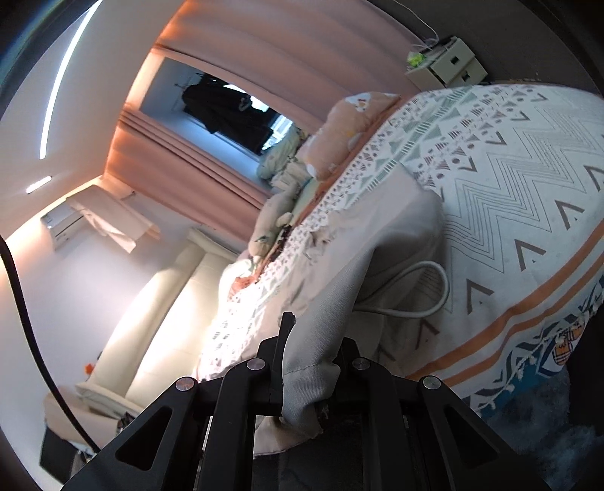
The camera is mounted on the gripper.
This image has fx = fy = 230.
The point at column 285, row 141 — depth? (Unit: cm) 188 centimetres.
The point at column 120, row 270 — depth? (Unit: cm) 143 centimetres.
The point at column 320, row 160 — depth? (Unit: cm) 117 centimetres.
